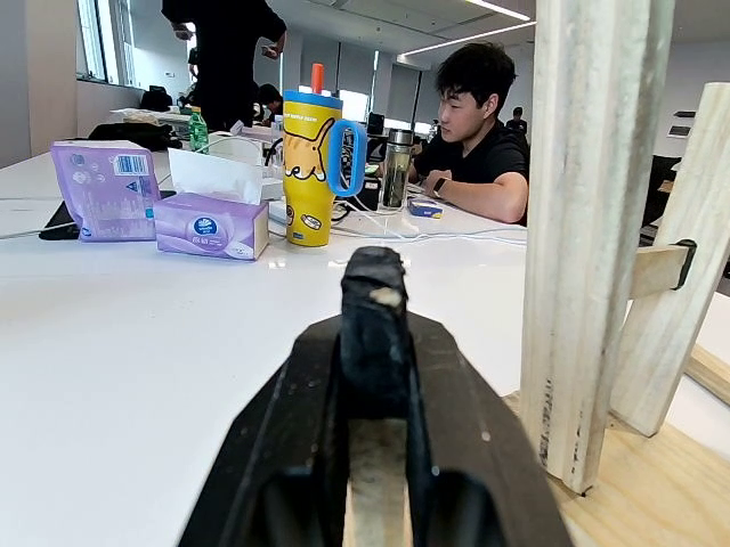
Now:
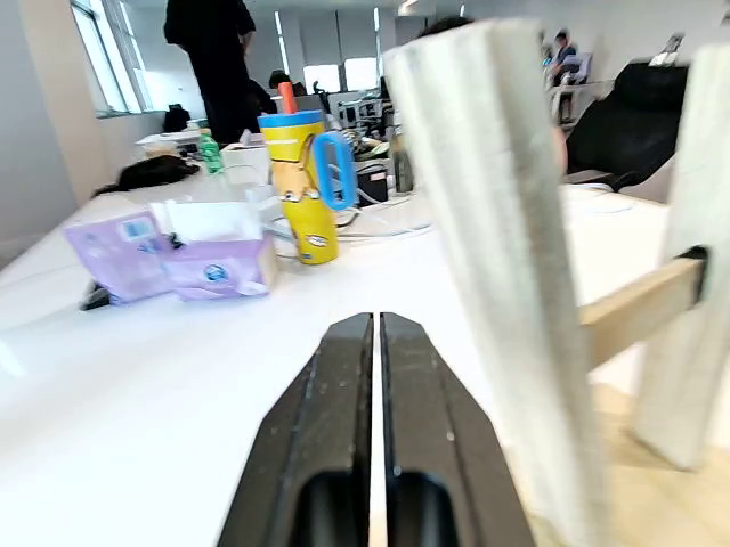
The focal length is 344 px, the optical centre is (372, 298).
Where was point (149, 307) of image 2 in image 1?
[124, 248]
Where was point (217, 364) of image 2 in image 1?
[202, 306]
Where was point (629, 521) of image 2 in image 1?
[604, 465]
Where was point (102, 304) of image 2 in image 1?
[66, 238]
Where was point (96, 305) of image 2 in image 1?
[59, 238]
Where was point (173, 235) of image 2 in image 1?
[163, 186]
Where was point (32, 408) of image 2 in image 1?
out of view
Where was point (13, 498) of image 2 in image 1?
out of view
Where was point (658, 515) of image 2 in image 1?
[628, 464]
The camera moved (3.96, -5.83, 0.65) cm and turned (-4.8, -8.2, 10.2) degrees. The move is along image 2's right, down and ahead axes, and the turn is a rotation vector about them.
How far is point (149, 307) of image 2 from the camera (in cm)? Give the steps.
In image 1: (124, 248)
Lens distortion: small
Corrected for the turn = (124, 248) rotated by (4.8, 8.2, -10.2) degrees = (183, 261)
Disparity in y = 261 - 307 = -46 px
Pixels from centre = 261 - 298 = -37 px
Depth = (focal length * move down - pixels from centre * move ahead) / disparity = (344 * (-5.83) - (-37) * 0.65) / (-46) = (-2005.52 - (-24.05)) / (-46) = -1981.47 / (-46) = 43.1 cm
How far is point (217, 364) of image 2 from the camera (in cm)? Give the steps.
In image 1: (202, 306)
Lens distortion: small
Corrected for the turn = (202, 306) rotated by (4.8, 8.2, -10.2) degrees = (261, 302)
Disparity in y = 302 - 364 = -62 px
Pixels from centre = 302 - 298 = 4 px
Depth = (focal length * move down - pixels from centre * move ahead) / disparity = (344 * (-5.83) - 4 * 0.65) / (-62) = (-2005.52 - 2.6) / (-62) = -2008.12 / (-62) = 32.4 cm
